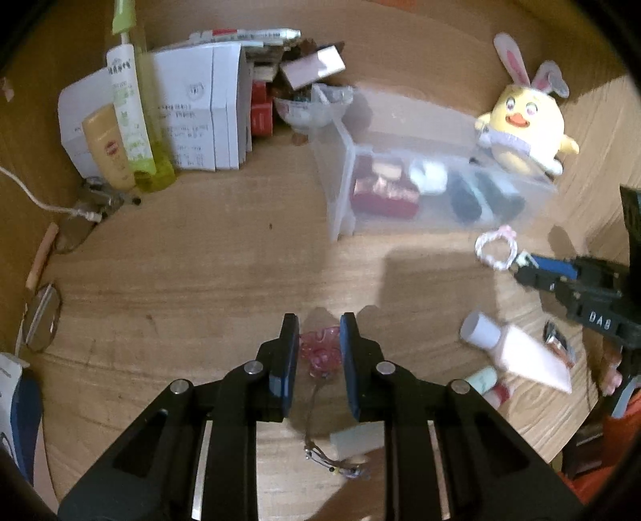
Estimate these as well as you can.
Prompt: Depth to the spot at (x=235, y=125), please. Round it.
Response: Roughly 19 centimetres.

Prompt: Looking at this photo, what's the depth of the spot at (x=359, y=351)? Round it.
Response: Roughly 9 centimetres.

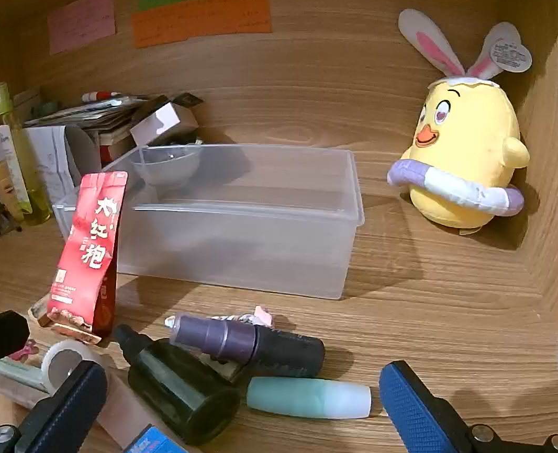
Prompt: Depth to the spot at (x=96, y=253), please. Round it.
Response: Roughly 22 centimetres.

Prompt: Looking at this photo, what's the depth of the spot at (x=167, y=397)? Round it.
Response: Roughly 14 centimetres.

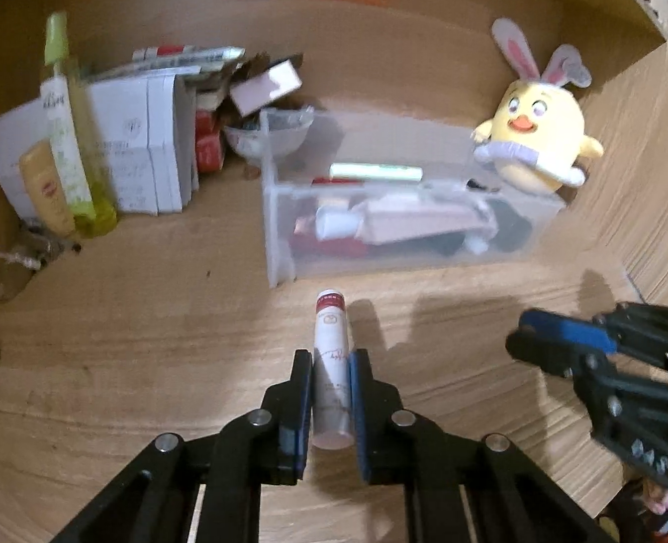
Prompt: Depth to the spot at (x=482, y=432), please. Round it.
Response: Roughly 15 centimetres.

Prompt: Looking at this photo, what's the depth of the spot at (x=545, y=114)? Round it.
Response: Roughly 30 centimetres.

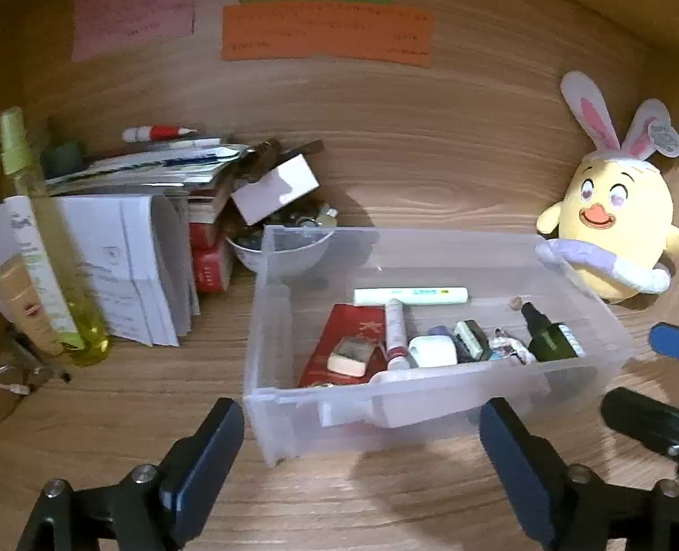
Prompt: Depth to the spot at (x=108, y=186), please. Round it.
Response: Roughly 21 centimetres.

Prompt: Looking at this photo, what's the depth of the spot at (x=227, y=236)? Round it.
Response: Roughly 31 centimetres.

